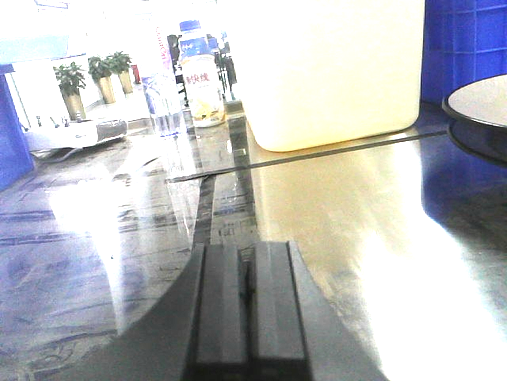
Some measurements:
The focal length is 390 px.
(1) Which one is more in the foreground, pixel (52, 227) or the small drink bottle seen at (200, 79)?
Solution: Of pixel (52, 227) and the small drink bottle seen at (200, 79), the lower depth value goes to pixel (52, 227).
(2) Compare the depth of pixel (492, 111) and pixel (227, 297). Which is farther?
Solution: In this photo, of pixel (492, 111) and pixel (227, 297), the more distant one is pixel (492, 111).
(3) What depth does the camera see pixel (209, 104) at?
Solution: The camera sees pixel (209, 104) at a depth of 71.4 cm.
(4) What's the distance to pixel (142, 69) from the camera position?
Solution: Pixel (142, 69) lies at roughly 66.4 cm from the camera.
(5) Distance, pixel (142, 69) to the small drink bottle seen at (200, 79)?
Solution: The direct distance between pixel (142, 69) and the small drink bottle seen at (200, 79) works out to 9.9 cm.
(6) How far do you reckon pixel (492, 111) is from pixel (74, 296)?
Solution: Between pixel (492, 111) and pixel (74, 296), the distance is 38.5 cm.
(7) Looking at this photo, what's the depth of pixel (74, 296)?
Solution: Measured from the camera, pixel (74, 296) is 29.2 cm away.
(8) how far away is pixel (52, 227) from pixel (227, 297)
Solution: Measured point to point, pixel (227, 297) and pixel (52, 227) are 38.7 cm apart.
